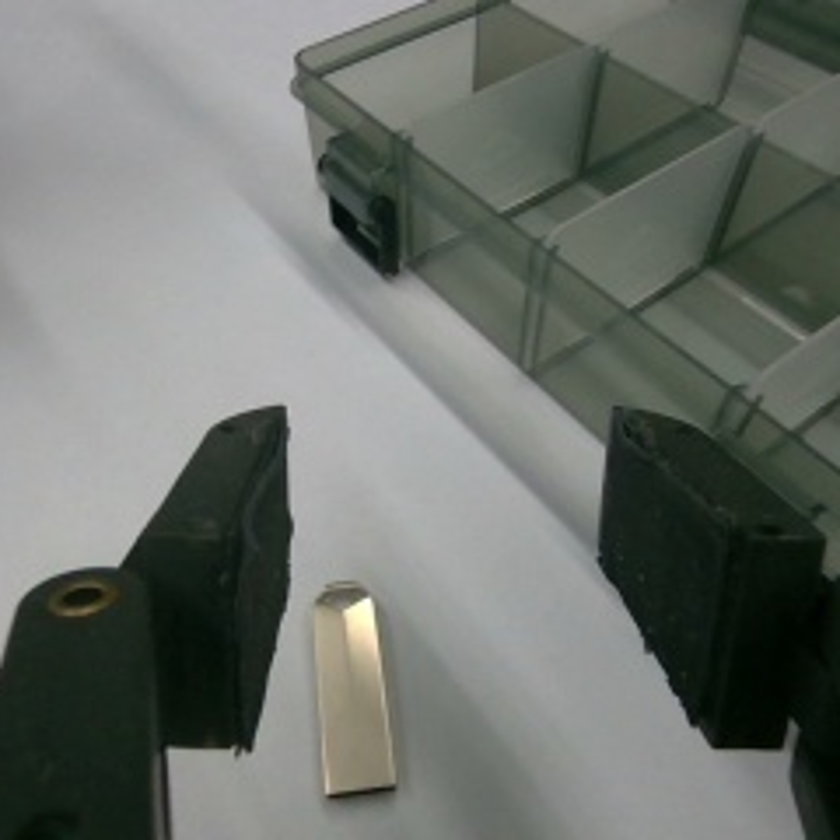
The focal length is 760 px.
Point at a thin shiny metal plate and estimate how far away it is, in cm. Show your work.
Location: (344, 621)
Edges: (346, 582), (360, 791)
Span in the image = √((360 - 346)² + (791 - 582)²) = 209 px
Physical span ≈ 3.8 cm
Distance = focal length × physical span / span in the image = 760 × 3.8 / 209 = 13.8 cm
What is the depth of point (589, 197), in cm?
22.1
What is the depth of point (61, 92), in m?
0.273
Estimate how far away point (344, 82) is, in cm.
21.1
